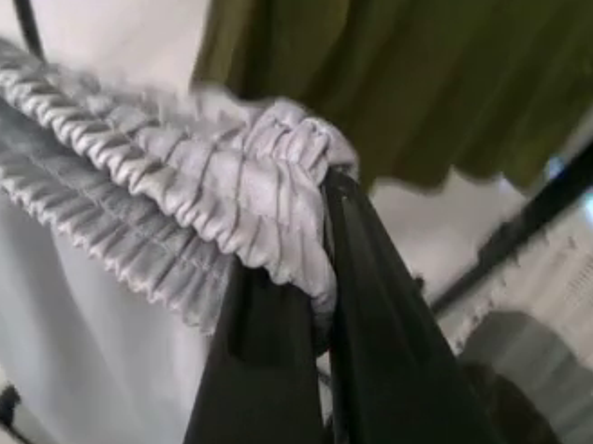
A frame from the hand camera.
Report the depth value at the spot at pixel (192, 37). About 138.5 cm
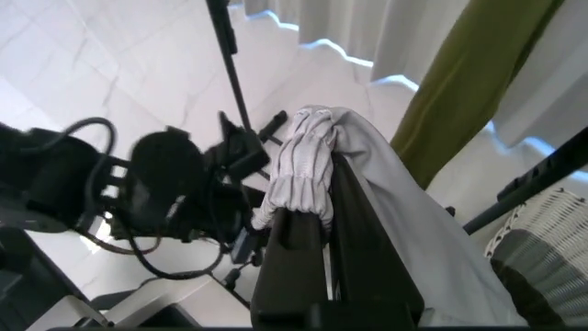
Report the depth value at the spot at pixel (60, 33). About 164.2 cm
